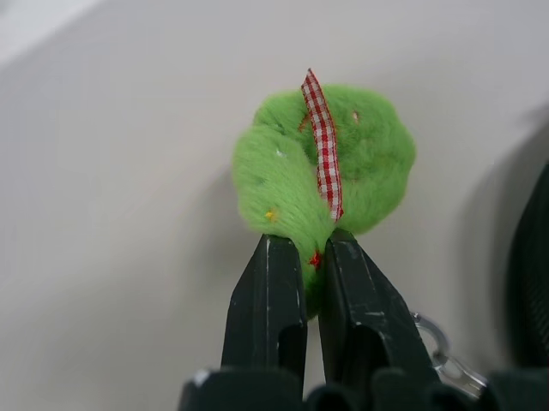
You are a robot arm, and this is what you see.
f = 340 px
Comparing point (318, 285) with point (401, 157), the object at greater depth is point (401, 157).
Point (467, 314) lies at roughly 111 mm from the camera.
The straight-line distance between point (306, 144) and point (318, 285) is 42 mm.
Point (339, 234) appears at a camera distance of 87 mm.
